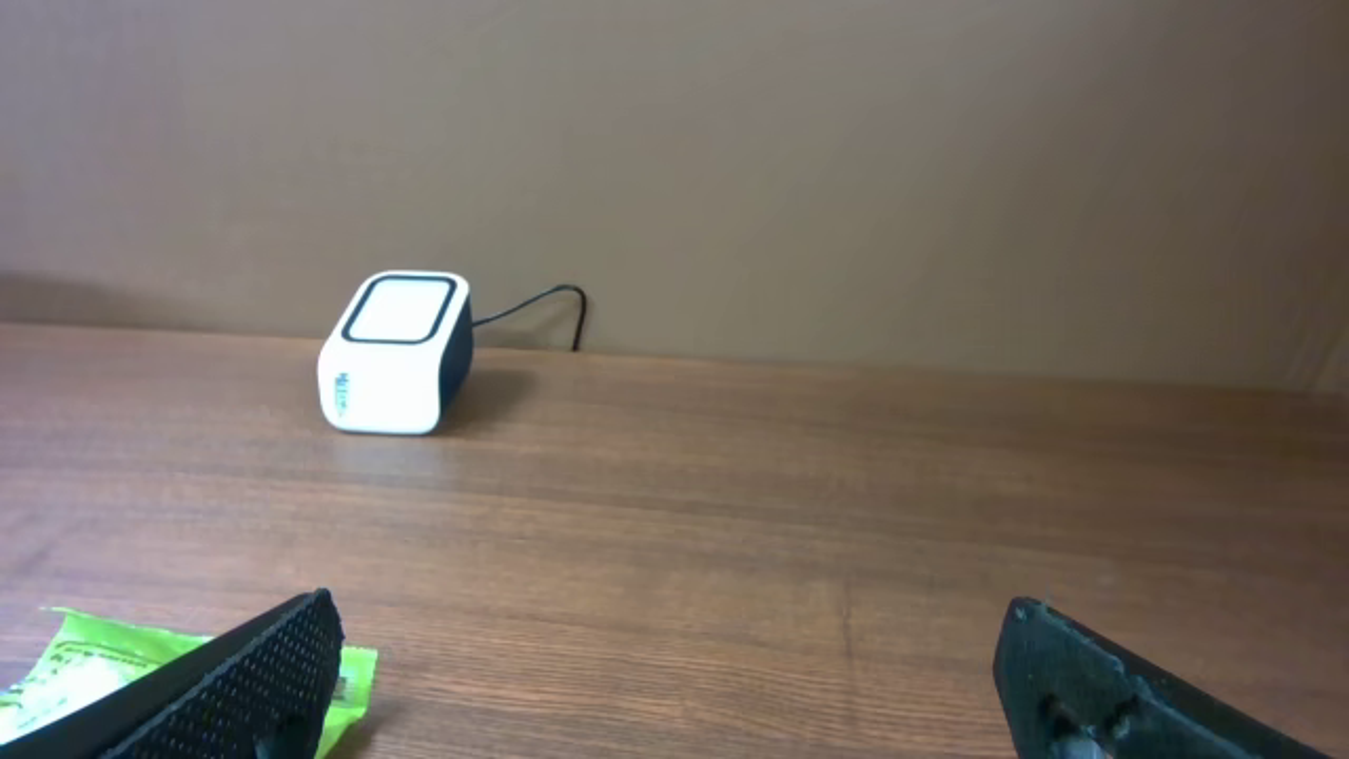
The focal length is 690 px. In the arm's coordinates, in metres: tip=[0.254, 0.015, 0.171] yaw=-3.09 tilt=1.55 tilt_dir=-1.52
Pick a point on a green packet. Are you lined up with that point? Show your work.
Green packet: pixel (106, 652)
Spot straight below the gripper: below the picture
Gap right in the picture ≈ -0.230 m
Gap up in the picture ≈ 0.131 m
Picture right, in the arm's axes = (cos(yaw), sin(yaw)) = (cos(-3.09), sin(-3.09)) = (-0.999, -0.052)
Picture up, in the arm's axes = (-sin(yaw), cos(yaw)) = (0.052, -0.999)
Move = gap right × picture right + gap up × picture up = -0.230 × (-0.999, -0.052) + 0.131 × (0.052, -0.999) = (0.237, -0.119) m
Goal = tip + move = (0.254, 0.015) + (0.237, -0.119) = (0.491, -0.104) m
Length of the move = √(0.237² + (-0.119)²) = 0.265 m
Lined up (within 0.02 m)? 0.265 ≥ 0.02, so no
